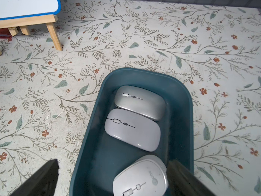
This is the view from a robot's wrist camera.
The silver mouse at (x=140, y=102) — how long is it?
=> 109 mm
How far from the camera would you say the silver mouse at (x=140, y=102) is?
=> 261 mm
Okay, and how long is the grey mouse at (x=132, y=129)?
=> 109 mm
